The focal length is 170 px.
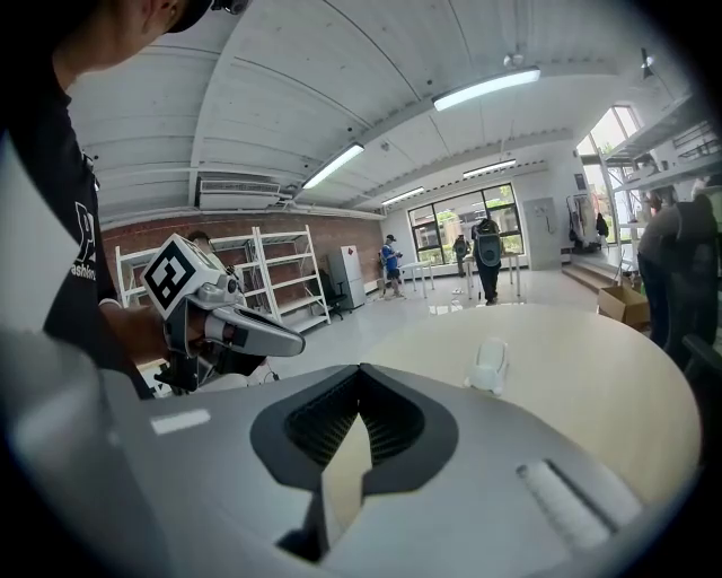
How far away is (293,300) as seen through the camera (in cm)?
342.1

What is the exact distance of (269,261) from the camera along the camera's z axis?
2.523 metres

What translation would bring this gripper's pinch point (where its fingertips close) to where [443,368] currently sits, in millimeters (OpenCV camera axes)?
(248, 200, 331)

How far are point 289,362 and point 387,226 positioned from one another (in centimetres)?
516.1

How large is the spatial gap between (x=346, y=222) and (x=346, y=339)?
3573mm

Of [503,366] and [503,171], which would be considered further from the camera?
[503,171]

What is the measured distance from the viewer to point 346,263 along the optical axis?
3996 mm

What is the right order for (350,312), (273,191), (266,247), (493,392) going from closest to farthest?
(493,392)
(273,191)
(266,247)
(350,312)

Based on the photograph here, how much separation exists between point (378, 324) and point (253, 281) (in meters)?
2.324

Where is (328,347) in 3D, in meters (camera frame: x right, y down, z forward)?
(-0.466, 0.944, 2.348)

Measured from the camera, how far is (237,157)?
171.4 centimetres

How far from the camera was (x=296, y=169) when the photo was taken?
2.523m

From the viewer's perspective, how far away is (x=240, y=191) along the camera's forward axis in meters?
2.109

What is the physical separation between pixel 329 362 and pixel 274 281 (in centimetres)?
203.4

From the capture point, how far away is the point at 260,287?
2821mm

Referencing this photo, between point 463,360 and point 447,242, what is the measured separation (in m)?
5.488

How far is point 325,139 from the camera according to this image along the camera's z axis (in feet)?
6.434

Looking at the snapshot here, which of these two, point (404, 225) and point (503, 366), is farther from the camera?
point (404, 225)

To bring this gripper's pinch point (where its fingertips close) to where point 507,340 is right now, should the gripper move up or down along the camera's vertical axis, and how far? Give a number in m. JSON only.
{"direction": "down", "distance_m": 0.143}

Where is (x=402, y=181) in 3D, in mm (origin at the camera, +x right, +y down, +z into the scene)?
(975, -2390, 3659)

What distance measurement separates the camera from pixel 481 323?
614mm

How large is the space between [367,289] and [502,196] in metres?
5.073

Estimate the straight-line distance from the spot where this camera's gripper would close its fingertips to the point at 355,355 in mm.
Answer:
2080

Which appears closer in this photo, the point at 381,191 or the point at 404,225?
the point at 381,191

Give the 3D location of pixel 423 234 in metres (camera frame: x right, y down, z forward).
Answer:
(2.079, -1.582, 5.385)

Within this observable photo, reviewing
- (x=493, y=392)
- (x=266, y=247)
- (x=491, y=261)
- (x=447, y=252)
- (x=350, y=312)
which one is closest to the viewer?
(x=493, y=392)

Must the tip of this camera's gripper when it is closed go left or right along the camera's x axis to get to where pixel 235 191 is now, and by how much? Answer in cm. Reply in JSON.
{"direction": "left", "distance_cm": 188.0}
